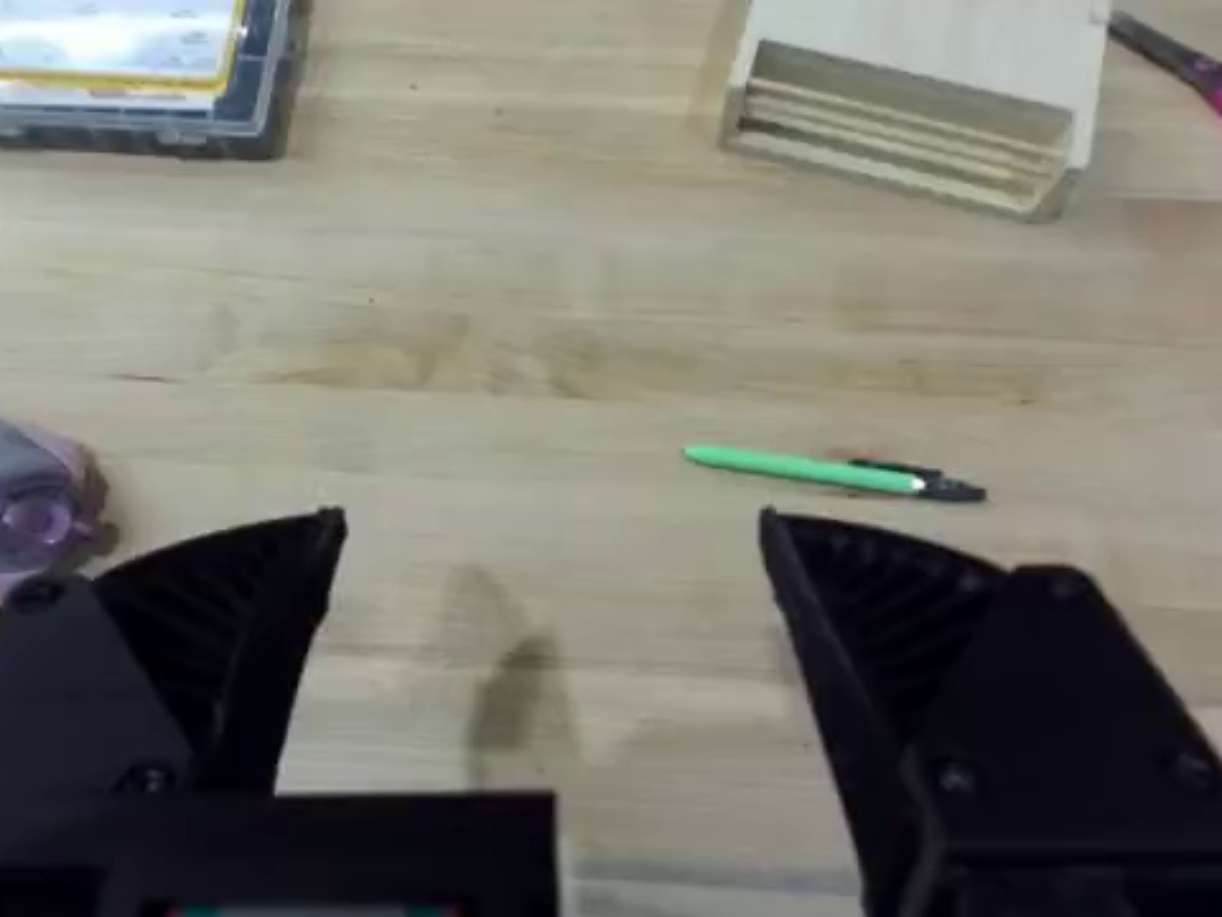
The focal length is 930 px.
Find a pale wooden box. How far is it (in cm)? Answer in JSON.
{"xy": [925, 98], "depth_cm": 49.0}
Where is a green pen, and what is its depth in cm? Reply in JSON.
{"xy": [869, 475], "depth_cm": 45.4}
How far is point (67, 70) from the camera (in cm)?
51.0
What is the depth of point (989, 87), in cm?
47.7
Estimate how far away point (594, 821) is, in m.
0.412
